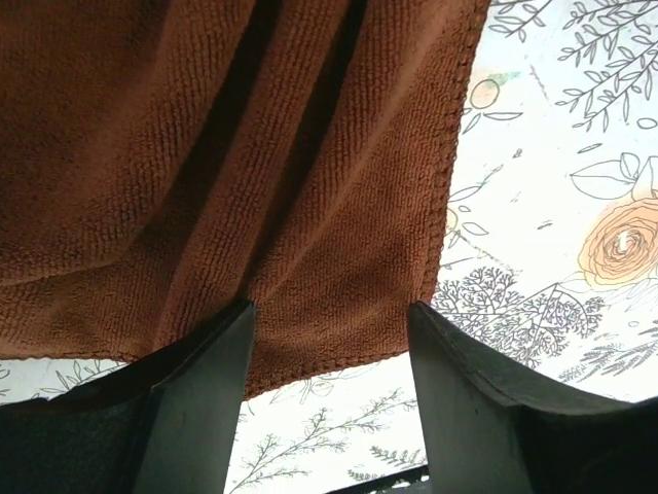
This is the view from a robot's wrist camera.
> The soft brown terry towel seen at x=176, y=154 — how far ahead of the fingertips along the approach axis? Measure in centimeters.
Approximately 0.5 cm
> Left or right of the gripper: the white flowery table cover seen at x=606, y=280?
Right
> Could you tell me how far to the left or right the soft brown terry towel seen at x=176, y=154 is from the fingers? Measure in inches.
Left by 1.4 in
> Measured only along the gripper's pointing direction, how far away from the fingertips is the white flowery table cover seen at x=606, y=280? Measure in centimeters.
Approximately 2.1 cm
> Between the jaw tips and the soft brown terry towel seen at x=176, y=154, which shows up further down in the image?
The jaw tips
